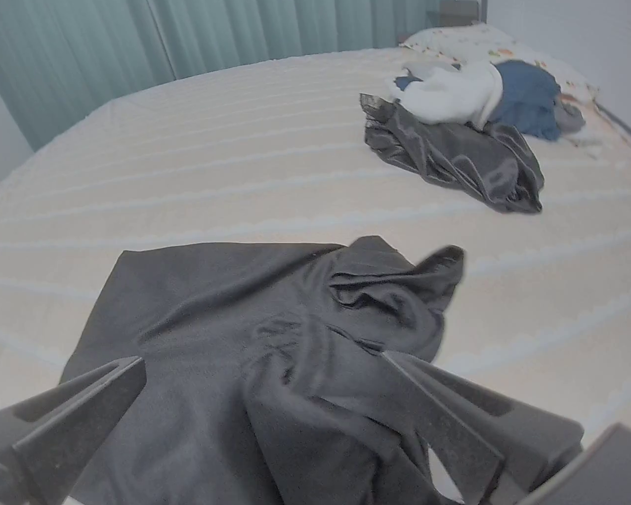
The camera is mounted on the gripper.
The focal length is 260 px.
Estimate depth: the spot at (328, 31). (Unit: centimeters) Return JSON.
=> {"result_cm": 114.1}
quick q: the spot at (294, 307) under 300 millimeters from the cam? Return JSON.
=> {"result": true}
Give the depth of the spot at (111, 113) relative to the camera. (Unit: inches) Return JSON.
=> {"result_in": 28.7}
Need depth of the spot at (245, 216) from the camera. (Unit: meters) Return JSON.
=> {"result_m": 0.271}
